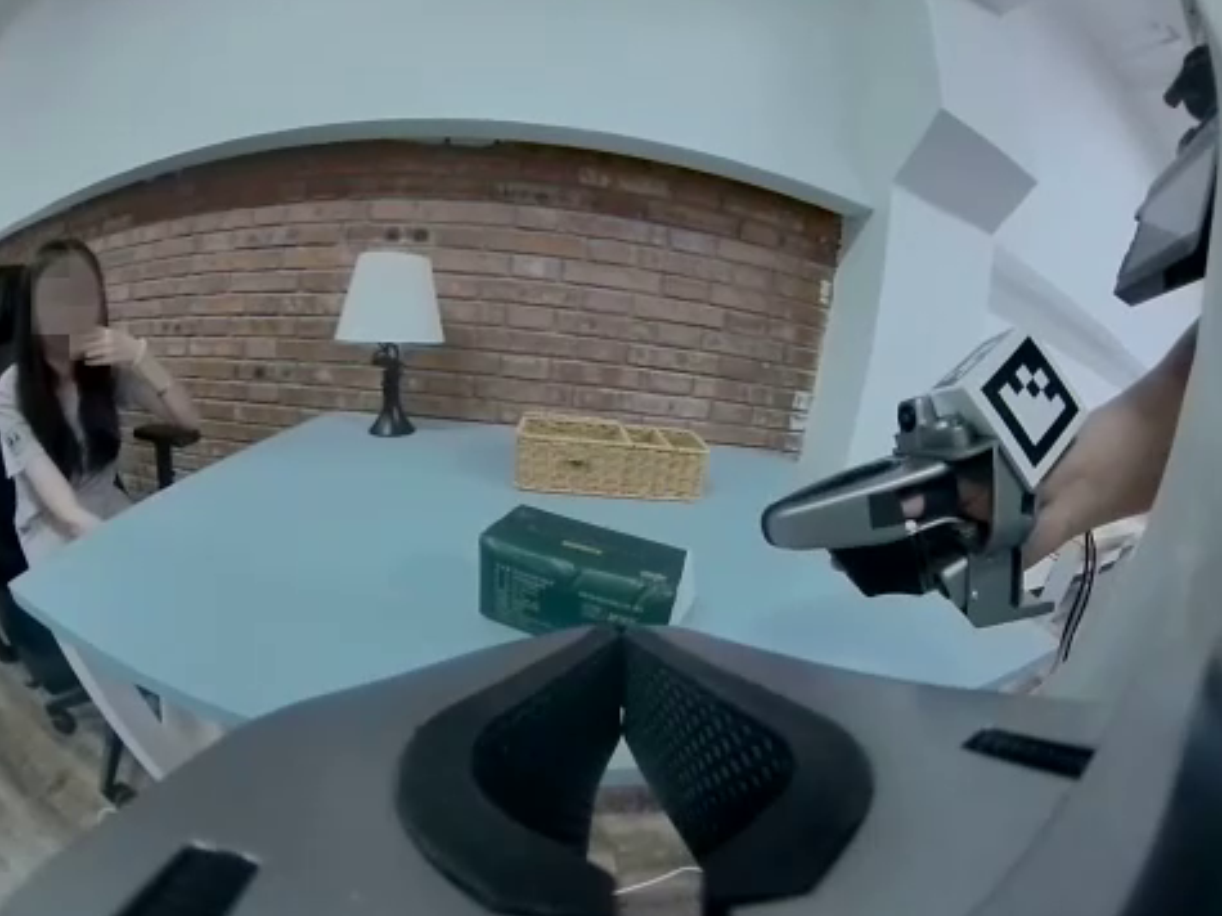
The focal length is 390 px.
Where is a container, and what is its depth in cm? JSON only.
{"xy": [608, 456], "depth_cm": 58.3}
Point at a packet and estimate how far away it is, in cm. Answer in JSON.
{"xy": [580, 567], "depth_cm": 27.8}
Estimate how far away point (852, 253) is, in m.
0.867
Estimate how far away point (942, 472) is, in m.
0.163
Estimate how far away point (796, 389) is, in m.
1.016
